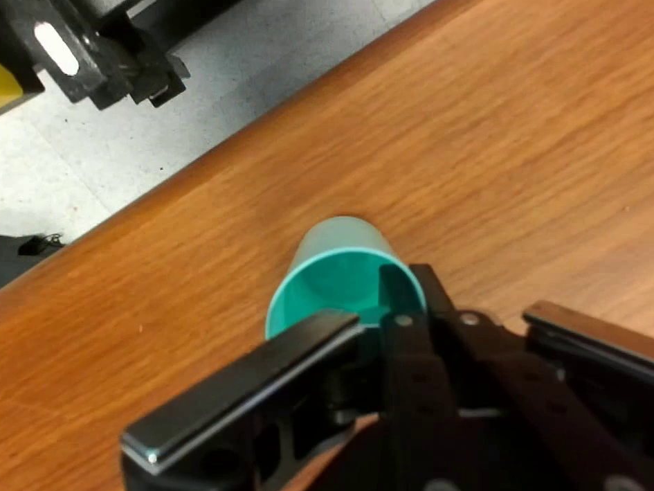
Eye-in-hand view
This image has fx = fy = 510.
The Euclidean distance from pixel (477, 346) to the blue cup located at (323, 294) measures 10 cm.
The Euclidean distance from pixel (138, 413) to pixel (450, 152) measures 17 cm.
The Euclidean distance from pixel (97, 248) to pixel (0, 336) measures 6 cm.
The Euclidean distance from pixel (248, 419) to pixel (299, 343) measures 3 cm.
Measured from the camera, the blue cup located at (323, 294) is 21 cm away.
In this image, the depth of pixel (138, 413) is roughly 22 cm.
Of pixel (248, 419) and pixel (0, 336), the one sitting further away is pixel (0, 336).
